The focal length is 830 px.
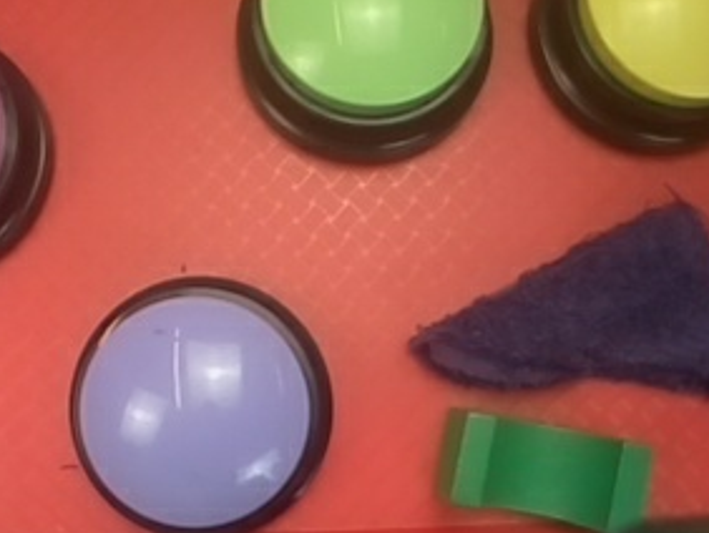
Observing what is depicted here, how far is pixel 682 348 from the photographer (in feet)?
0.947

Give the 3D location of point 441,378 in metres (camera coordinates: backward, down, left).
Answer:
(-0.292, 0.039, -0.031)

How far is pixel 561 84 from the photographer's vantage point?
0.991ft

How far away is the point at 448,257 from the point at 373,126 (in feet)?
0.174

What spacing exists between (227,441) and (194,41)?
5.72 inches

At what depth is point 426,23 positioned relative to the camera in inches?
10.94

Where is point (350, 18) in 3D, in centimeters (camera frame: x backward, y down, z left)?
(-27.5, -7.9, 0.1)

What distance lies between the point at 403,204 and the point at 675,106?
0.096 metres

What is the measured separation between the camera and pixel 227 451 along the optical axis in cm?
25.3

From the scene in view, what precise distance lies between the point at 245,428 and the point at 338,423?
0.043 meters

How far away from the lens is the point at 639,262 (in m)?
0.289

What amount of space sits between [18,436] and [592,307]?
0.202 metres

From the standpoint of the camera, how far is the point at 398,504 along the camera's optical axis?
0.285 metres

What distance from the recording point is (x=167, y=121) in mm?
298

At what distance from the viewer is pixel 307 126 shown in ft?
0.954

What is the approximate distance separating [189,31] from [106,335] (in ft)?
0.386

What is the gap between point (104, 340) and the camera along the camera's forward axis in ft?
0.840

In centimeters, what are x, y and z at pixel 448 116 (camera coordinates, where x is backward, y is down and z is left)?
(-29.7, -5.2, -3.3)
